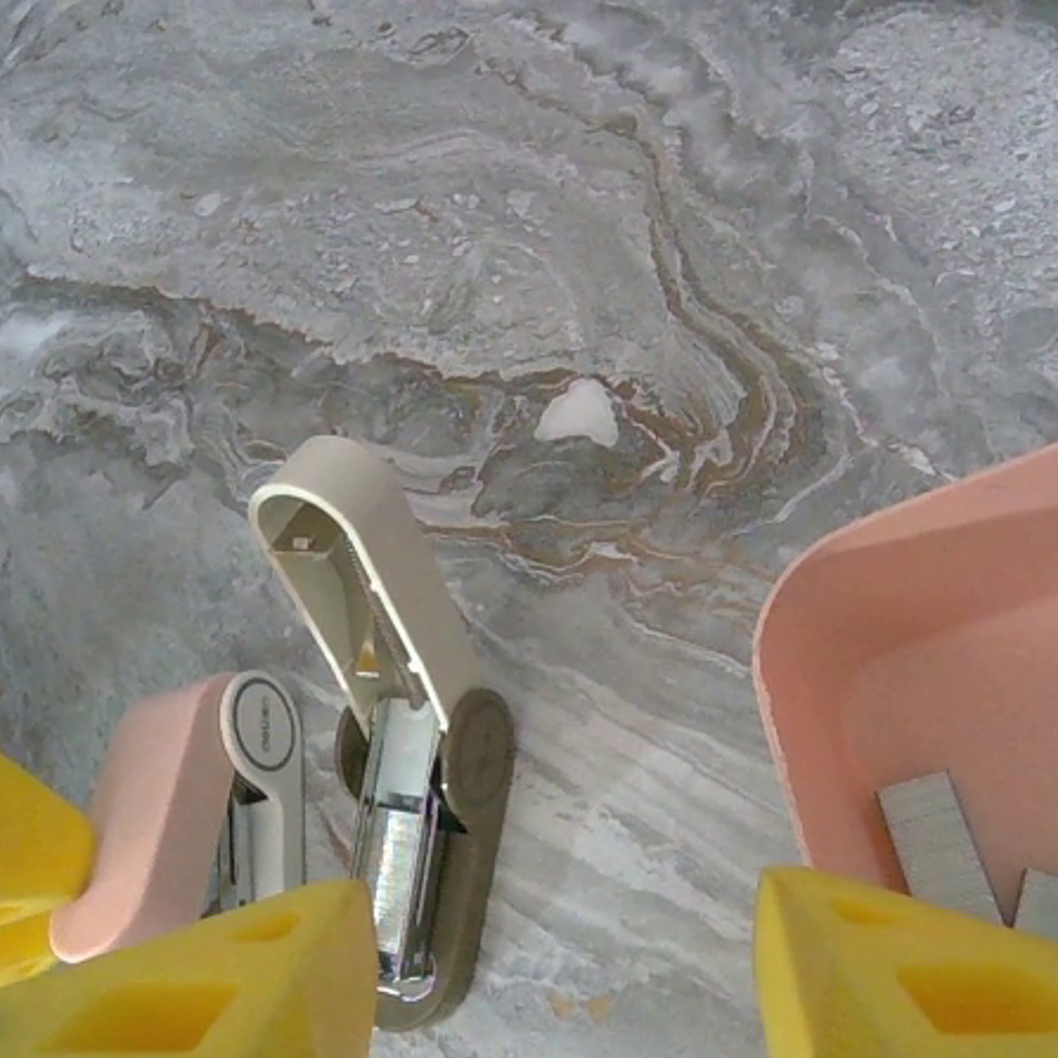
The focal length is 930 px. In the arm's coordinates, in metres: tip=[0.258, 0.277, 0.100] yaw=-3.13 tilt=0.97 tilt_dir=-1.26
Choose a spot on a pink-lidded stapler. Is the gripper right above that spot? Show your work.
Pink-lidded stapler: at (197, 803)
Where the gripper would land: (754, 964)
Gap right in the picture ≈ -0.101 m
Gap up in the picture ≈ 0.031 m
Picture right, in the arm's axes = (cos(yaw), sin(yaw)) = (cos(-3.13), sin(-3.13)) = (-1.000, -0.012)
Picture up, in the arm's axes = (-sin(yaw), cos(yaw)) = (0.012, -1.000)
Move = gap right × picture right + gap up × picture up = -0.101 × (-1.000, -0.012) + 0.031 × (0.012, -1.000) = (0.101, -0.030) m
Target = tip + move = (0.258, 0.277) + (0.101, -0.030) = (0.359, 0.247) m
Distance to move = √(0.101² + (-0.030)²) = 0.105 m
Lined up (within 0.02 m)? 0.105 ≥ 0.02, so no
